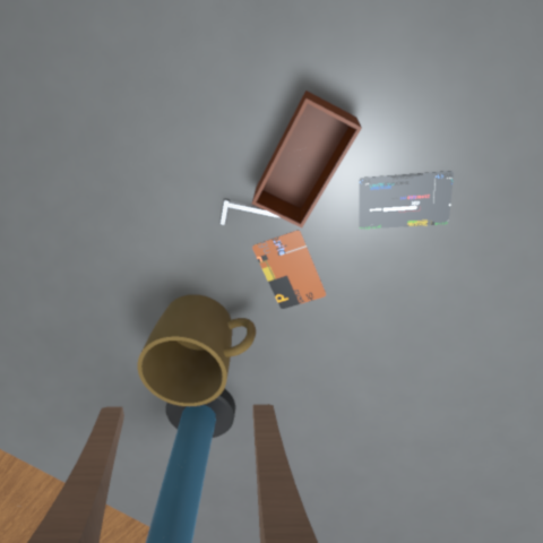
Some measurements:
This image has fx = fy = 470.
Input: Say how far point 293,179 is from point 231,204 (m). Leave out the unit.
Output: 0.066
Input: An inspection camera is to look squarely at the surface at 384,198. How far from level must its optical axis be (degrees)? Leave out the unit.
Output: 90
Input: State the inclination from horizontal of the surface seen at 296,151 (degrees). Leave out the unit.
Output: 0
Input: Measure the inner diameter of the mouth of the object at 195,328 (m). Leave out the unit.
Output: 0.085
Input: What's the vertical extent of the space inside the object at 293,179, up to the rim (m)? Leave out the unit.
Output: 0.039
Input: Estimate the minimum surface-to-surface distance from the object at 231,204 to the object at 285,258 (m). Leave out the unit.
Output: 0.016
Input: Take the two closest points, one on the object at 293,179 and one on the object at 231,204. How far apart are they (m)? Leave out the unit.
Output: 0.007
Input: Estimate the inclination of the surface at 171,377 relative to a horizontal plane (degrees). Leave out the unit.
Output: 88
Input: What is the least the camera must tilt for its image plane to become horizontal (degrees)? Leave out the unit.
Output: 30
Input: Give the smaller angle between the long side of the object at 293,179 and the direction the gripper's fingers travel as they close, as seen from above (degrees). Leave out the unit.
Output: 65
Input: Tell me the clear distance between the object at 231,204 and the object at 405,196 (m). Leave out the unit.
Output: 0.069
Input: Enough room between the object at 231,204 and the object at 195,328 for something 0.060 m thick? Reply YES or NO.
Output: YES
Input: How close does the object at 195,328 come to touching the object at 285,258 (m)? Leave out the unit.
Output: 0.038
